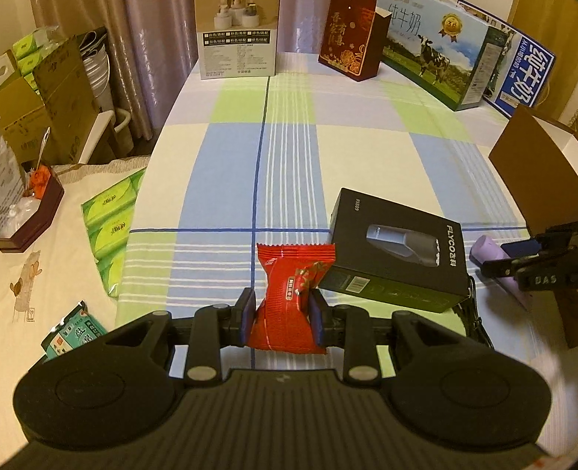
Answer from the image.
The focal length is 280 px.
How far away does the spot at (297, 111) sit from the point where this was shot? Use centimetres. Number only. 36.5
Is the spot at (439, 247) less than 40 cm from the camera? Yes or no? Yes
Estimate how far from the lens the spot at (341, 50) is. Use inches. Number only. 16.3
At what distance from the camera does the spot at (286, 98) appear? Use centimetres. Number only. 38.2
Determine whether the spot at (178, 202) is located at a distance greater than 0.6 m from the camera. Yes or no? No
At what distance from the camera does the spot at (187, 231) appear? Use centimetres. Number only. 24.9
